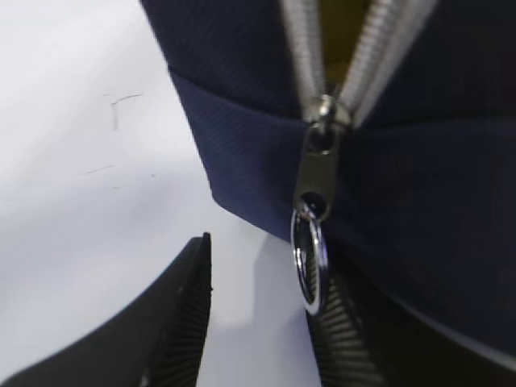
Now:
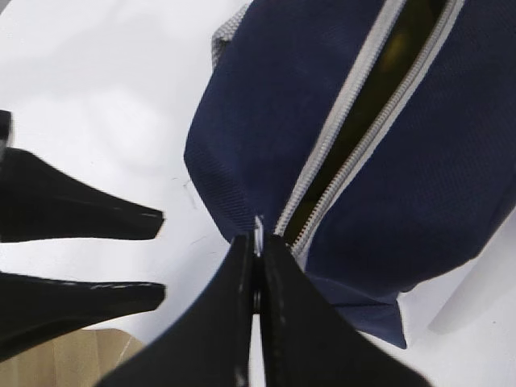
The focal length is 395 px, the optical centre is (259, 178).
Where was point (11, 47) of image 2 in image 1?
out of view
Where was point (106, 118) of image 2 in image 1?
[53, 34]
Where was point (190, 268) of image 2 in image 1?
[67, 206]
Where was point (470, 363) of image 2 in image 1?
out of view
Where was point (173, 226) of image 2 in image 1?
[72, 148]
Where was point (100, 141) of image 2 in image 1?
[32, 54]
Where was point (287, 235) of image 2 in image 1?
moved
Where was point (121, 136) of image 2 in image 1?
[60, 50]
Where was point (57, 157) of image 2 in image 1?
out of view
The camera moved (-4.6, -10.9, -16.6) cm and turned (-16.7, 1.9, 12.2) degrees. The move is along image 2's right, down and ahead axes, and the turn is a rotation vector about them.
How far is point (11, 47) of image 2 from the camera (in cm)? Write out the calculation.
In image 1: out of view, so can't triangulate
Estimated depth ~ 55.8 cm
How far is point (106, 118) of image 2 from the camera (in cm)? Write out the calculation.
In image 1: (53, 34)
Lens distortion: small
With the camera's turn undone = (53, 34) rotated by (16.7, -1.9, -12.2) degrees = (-41, -59)
Parallax in y = -59 - 118 = -177 px
Pixels from centre = -59 - 178 = -237 px
Depth = (focal length * move down - pixels from centre * move ahead) / parallax = (395 * (-10.9) - (-237) * (-16.6)) / (-177) = (-4305.5 - 3934.2) / (-177) = -8239.7 / (-177) = 46.6 cm
